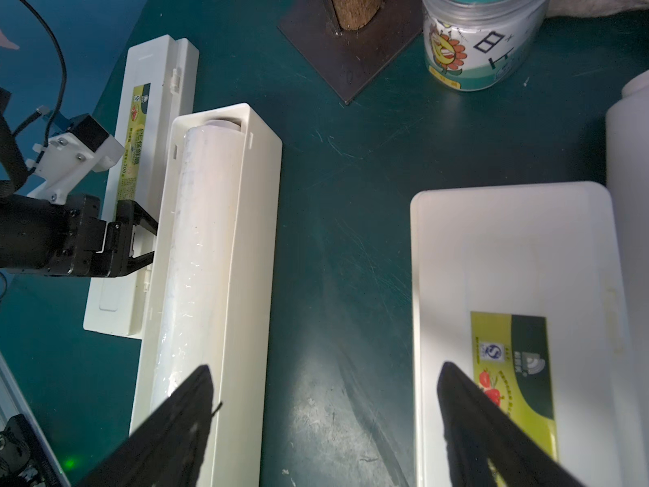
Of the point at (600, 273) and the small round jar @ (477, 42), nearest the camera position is the point at (600, 273).
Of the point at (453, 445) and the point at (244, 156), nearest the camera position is the point at (453, 445).
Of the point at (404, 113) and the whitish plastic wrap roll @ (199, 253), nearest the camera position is the whitish plastic wrap roll @ (199, 253).
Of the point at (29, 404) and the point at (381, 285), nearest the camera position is the point at (381, 285).
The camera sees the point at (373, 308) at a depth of 9 in.
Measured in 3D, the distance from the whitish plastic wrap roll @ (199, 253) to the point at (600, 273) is 9 in.
